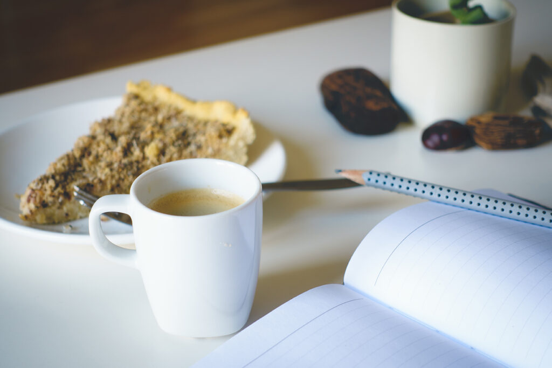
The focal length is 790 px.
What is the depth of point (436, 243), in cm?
33.7
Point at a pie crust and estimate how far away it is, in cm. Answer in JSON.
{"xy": [137, 148], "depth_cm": 42.8}
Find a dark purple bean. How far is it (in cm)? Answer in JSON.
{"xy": [446, 136], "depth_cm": 47.4}
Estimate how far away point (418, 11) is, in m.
0.521
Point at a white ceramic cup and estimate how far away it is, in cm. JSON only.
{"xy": [191, 246], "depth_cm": 31.2}
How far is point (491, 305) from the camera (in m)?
0.315
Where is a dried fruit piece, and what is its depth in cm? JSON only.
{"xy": [361, 101], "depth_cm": 49.6}
